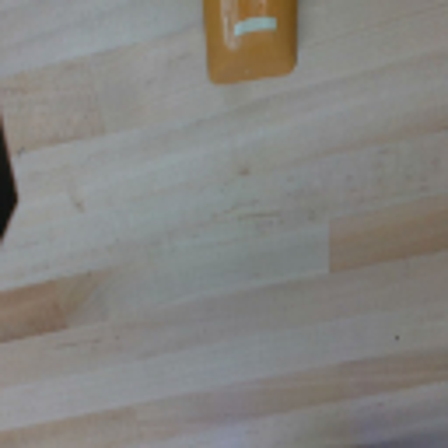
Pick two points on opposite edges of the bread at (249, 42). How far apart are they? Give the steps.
Physical size ≈ 4.5 cm
Edge pixels: (208, 42), (295, 42)
Size in the image = 295 - 208 = 87 px
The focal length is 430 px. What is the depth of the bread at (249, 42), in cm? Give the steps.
Depth = focal length * physical size / size in the image = 430 * 4.5 / 87 = 22.2 cm
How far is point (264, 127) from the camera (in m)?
0.26
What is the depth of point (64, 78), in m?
0.25
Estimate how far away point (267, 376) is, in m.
0.36
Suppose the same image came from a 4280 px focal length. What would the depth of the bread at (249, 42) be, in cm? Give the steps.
Depth = focal length * physical size / size in the image = 4280 * 4.5 / 87 = 221.4 cm
